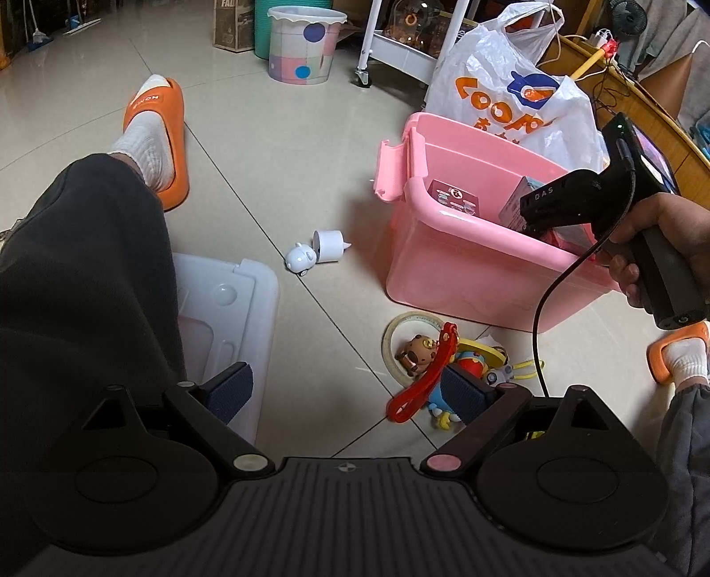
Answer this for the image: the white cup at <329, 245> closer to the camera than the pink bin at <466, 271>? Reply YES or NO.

NO

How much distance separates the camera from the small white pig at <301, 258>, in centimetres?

Estimated at 35.6 cm.

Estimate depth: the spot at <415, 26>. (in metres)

Somewhere near 0.555 m.

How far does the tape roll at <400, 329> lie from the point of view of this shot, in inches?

Roughly 13.9 in.

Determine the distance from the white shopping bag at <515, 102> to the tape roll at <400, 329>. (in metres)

Roughly 0.388 m.

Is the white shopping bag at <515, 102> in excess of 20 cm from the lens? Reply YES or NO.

YES

